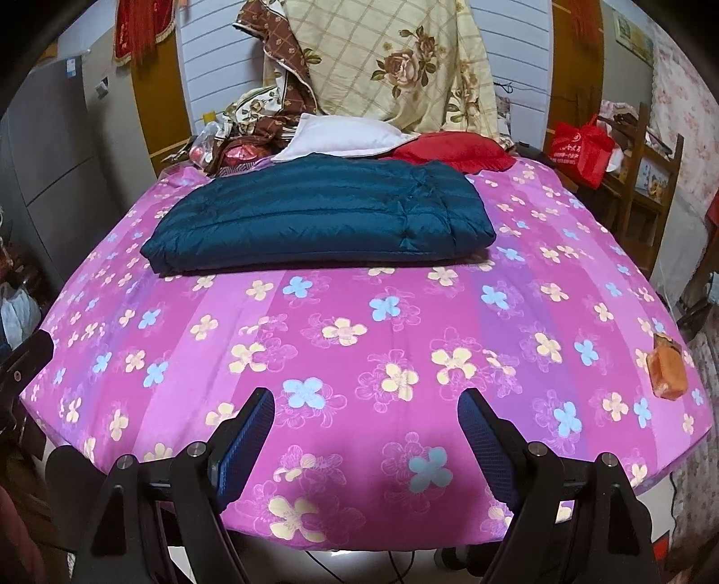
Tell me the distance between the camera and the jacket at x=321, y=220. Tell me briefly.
Estimated at 33.4 centimetres.
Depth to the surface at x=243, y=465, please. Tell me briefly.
7.7 centimetres, roughly.
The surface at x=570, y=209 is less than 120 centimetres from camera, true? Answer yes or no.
yes
